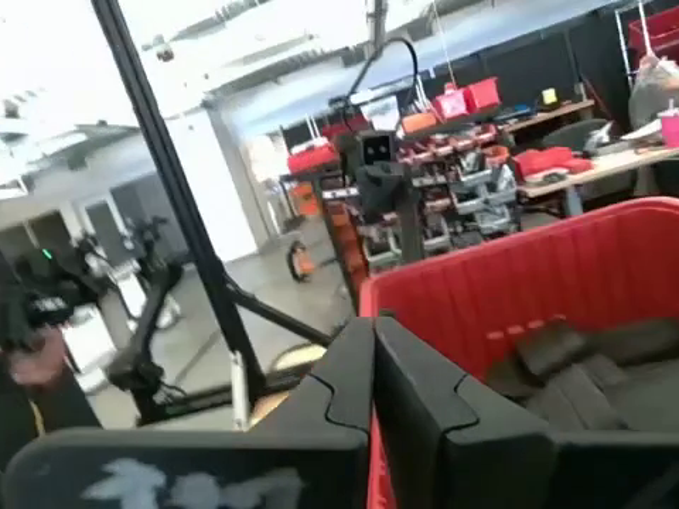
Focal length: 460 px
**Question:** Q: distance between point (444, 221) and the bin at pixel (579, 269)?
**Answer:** 1774 mm

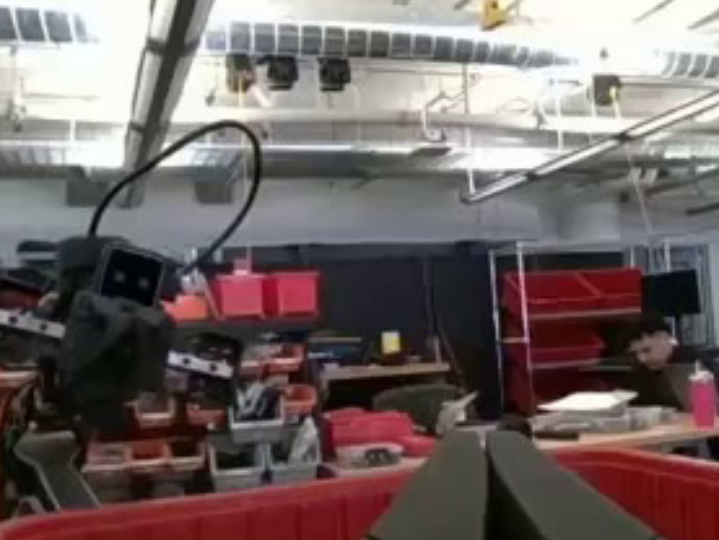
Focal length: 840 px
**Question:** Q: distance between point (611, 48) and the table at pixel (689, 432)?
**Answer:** 2314 mm

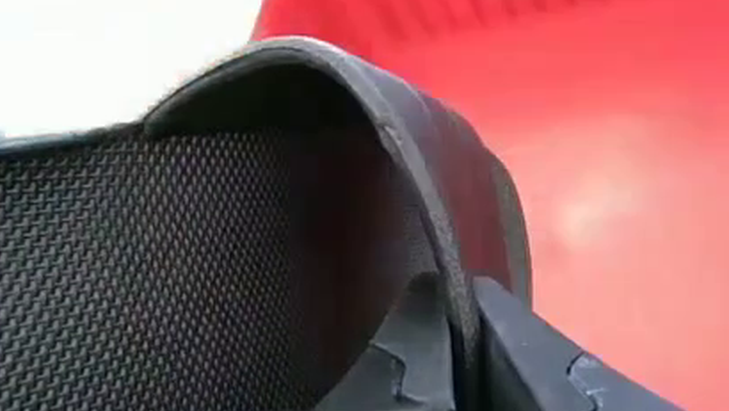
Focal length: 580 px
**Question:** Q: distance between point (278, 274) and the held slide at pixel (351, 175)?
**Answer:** 33 mm

